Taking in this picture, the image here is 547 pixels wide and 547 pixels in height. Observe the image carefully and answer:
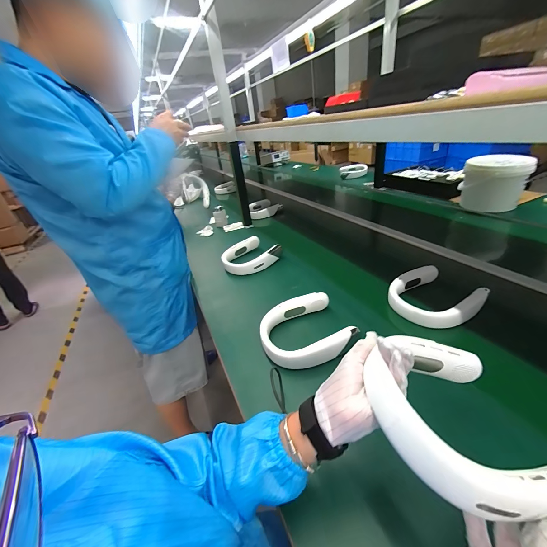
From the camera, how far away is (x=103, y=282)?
29.88 inches

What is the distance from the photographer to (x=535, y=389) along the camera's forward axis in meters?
0.467

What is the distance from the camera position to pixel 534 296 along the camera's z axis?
124.7cm

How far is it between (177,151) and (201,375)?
31.10 inches

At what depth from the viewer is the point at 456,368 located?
36.4 centimetres

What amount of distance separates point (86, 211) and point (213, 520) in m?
0.643

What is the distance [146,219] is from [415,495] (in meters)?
0.814

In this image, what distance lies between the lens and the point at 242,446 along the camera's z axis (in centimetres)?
31.6

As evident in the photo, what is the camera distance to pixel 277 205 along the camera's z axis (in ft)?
4.970

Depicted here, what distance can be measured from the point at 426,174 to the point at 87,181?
1732 millimetres

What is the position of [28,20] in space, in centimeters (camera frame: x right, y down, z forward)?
(-61.8, -63.8, 65.4)

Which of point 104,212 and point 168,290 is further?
point 168,290

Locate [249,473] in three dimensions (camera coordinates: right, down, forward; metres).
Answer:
(-0.028, 0.232, 0.300)

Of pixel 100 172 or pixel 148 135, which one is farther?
pixel 148 135

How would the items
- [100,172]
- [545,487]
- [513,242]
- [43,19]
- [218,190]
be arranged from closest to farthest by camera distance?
[545,487]
[100,172]
[43,19]
[513,242]
[218,190]

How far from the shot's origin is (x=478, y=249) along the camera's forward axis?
1.273 m

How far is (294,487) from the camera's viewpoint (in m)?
0.305

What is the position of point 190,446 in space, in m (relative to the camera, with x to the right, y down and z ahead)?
(-0.117, 0.245, 0.367)

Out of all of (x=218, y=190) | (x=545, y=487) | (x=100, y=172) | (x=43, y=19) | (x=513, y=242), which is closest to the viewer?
(x=545, y=487)

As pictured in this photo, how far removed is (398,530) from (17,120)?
36.38 inches

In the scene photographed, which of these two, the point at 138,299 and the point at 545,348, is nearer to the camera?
the point at 138,299

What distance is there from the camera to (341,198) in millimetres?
2182

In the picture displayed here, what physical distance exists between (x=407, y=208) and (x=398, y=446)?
150.7cm
